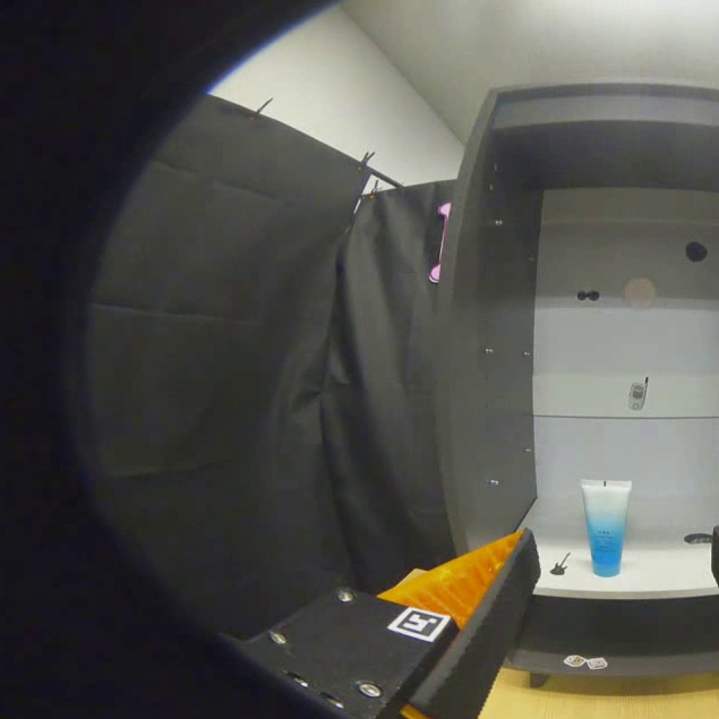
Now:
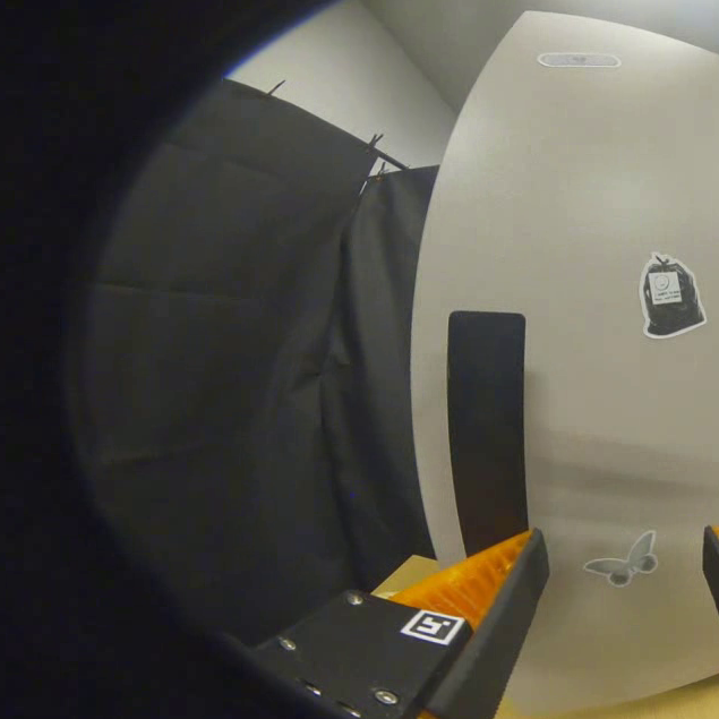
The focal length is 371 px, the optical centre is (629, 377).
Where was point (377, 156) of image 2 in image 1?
[370, 174]
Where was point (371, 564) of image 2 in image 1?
[374, 576]
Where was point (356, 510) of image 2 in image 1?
[358, 526]
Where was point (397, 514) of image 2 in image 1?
[398, 528]
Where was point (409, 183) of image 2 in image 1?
[402, 201]
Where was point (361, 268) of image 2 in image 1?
[357, 287]
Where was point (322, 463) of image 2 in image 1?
[323, 480]
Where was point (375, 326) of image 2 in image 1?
[372, 345]
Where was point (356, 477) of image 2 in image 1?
[357, 493]
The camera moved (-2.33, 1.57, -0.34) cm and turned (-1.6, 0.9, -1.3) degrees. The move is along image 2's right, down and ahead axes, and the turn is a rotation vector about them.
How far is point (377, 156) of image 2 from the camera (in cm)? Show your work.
Match in image 1: (370, 174)
Lens distortion: too large to triangulate
Depth ≈ 82.4 cm
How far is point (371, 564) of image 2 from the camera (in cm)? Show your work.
Match in image 1: (374, 576)
Lens distortion: too large to triangulate
Depth ≈ 66.0 cm
